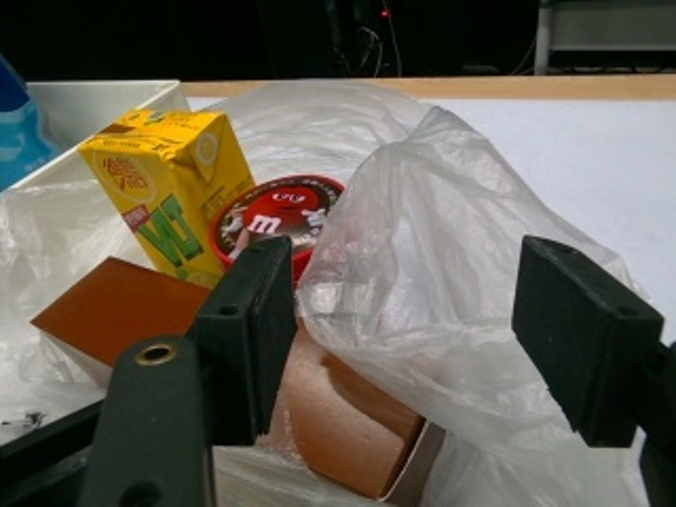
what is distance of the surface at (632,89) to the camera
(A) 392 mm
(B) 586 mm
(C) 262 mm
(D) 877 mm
(A) 392 mm
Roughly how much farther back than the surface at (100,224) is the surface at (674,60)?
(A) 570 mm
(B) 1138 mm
(B) 1138 mm
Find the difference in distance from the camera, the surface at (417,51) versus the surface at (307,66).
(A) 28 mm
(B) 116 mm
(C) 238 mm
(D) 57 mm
(C) 238 mm
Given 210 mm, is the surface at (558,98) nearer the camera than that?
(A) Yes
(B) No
(B) No
